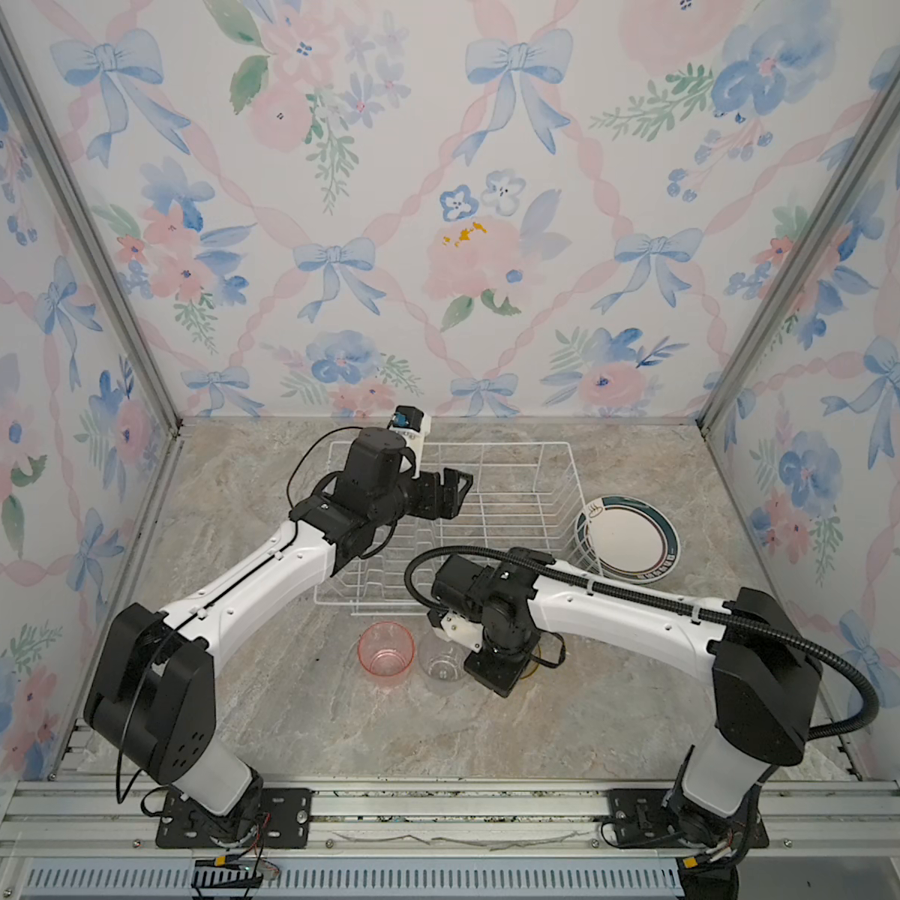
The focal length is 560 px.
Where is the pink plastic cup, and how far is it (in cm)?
(385, 648), 90.1 cm
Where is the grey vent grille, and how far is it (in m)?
(43, 878), 0.717 m
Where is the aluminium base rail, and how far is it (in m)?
(355, 820), 0.766 m
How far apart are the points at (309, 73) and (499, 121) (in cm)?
27.8
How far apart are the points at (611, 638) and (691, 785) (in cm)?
24.7
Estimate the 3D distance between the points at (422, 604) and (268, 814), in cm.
35.2
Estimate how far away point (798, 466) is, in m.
0.987
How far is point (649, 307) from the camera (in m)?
1.052
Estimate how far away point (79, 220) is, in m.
0.887
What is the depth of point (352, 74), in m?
0.779
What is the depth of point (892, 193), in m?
0.794
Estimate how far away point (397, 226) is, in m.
0.938
